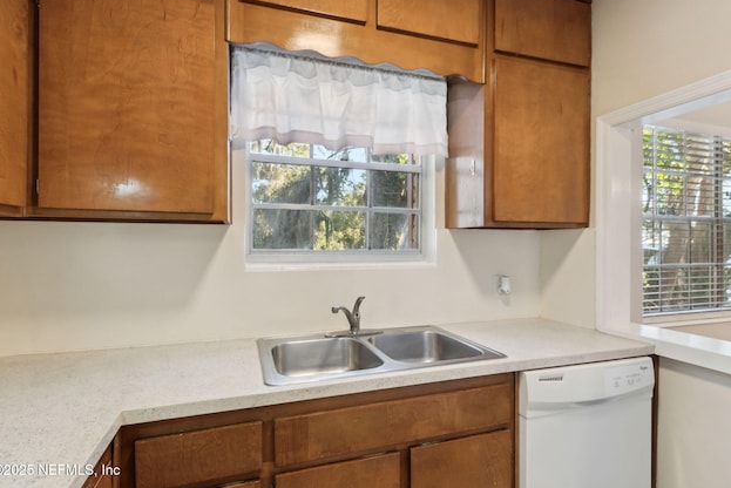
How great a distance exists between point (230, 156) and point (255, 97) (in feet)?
0.90

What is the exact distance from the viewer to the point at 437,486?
1328 millimetres

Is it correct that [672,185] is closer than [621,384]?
No

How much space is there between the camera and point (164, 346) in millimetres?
1582

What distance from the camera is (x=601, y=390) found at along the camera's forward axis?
1480 millimetres

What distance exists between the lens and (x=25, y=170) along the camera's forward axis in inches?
46.4

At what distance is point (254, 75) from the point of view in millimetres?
1623

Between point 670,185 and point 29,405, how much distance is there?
3.66 metres

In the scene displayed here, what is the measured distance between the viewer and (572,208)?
188 cm

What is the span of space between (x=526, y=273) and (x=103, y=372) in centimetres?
201

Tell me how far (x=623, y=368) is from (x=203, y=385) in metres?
1.55

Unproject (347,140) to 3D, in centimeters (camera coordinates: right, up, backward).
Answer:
(-8, 48, -180)

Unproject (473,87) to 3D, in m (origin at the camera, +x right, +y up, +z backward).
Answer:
(0.50, 0.73, -1.81)

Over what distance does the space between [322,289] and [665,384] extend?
1517mm

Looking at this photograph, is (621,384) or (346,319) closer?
(621,384)

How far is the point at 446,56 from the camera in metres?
1.69

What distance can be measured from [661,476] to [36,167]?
260 cm

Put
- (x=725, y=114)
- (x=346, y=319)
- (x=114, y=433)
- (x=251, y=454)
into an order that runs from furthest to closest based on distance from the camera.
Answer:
(x=725, y=114), (x=346, y=319), (x=251, y=454), (x=114, y=433)

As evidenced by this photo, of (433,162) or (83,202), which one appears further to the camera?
(433,162)

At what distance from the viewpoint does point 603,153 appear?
1.84 metres

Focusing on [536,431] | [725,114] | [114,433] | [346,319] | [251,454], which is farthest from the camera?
[725,114]

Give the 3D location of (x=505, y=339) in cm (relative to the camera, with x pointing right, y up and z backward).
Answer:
(62, -42, -172)

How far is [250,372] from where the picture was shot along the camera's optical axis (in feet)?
4.19
